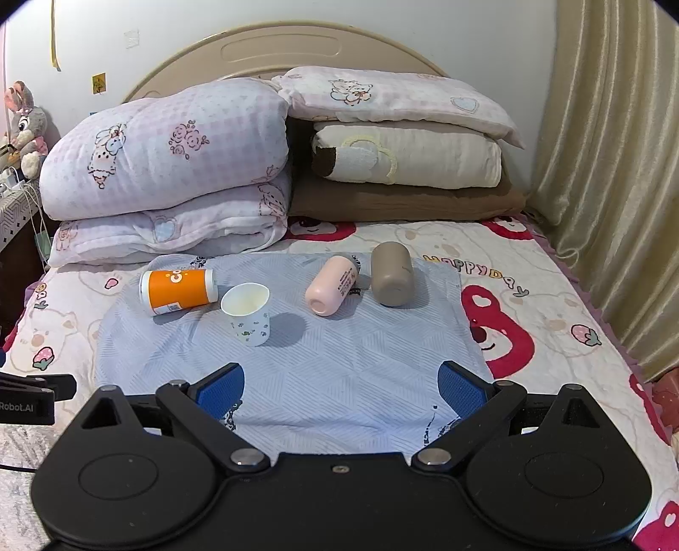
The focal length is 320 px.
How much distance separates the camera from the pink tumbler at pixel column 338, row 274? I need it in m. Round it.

Roughly 0.53 m from the viewpoint.

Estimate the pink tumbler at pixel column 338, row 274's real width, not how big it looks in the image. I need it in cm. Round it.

It measures about 6 cm.

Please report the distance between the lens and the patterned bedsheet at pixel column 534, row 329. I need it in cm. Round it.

Approximately 55 cm.

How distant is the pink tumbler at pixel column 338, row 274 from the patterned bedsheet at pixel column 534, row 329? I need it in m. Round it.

Approximately 0.41 m.

